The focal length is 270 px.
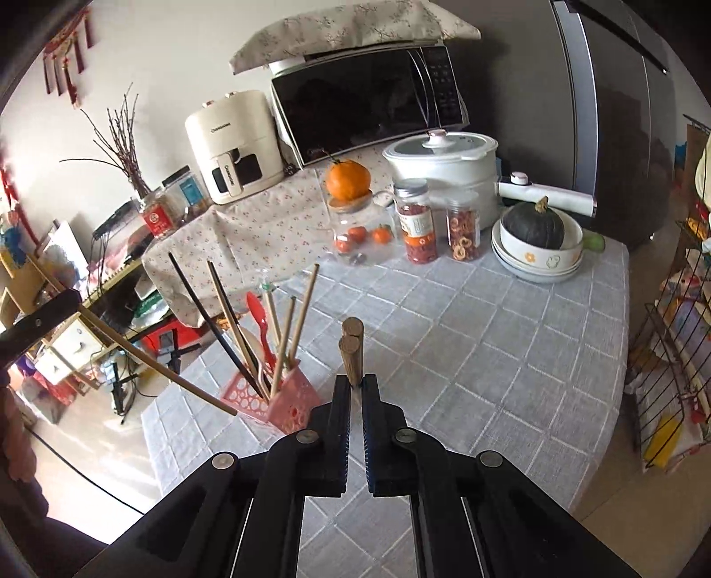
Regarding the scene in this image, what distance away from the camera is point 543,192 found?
0.37 metres

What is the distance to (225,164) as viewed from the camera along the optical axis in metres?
0.52

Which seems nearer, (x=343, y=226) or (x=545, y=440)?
(x=545, y=440)

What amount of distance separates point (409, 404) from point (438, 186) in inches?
13.83

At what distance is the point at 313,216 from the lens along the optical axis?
2.316ft

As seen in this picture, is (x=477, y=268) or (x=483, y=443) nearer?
(x=483, y=443)

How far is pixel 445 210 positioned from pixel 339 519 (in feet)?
1.53

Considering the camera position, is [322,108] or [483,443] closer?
[483,443]

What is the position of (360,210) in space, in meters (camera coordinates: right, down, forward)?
(0.006, -0.181, 0.462)

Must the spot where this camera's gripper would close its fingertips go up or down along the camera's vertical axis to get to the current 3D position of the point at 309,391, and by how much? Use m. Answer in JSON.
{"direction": "down", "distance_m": 0.054}

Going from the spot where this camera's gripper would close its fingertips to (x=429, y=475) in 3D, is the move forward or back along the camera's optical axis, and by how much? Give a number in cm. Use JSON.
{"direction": "back", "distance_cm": 6.7}

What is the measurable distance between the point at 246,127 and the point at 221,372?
1.879 ft

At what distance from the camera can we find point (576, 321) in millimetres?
303

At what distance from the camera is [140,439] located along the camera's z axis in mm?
683

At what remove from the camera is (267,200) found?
0.64m

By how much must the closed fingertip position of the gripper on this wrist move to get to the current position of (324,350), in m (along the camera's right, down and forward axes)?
(-0.050, 0.020, 0.274)

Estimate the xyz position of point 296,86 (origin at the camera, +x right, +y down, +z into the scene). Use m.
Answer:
(-0.133, -0.497, 0.438)

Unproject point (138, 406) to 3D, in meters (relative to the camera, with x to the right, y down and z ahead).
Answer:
(-0.871, 0.372, 0.787)

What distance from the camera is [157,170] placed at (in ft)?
2.28

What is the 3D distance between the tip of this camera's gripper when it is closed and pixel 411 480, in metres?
0.07

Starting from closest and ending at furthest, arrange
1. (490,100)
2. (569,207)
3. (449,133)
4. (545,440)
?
(545,440), (569,207), (449,133), (490,100)

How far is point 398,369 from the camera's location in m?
0.35

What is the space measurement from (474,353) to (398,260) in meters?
0.24

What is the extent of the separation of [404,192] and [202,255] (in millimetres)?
591

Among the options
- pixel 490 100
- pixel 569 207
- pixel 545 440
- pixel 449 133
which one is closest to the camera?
pixel 545 440

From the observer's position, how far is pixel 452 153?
0.38 meters

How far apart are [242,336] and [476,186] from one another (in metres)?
0.44
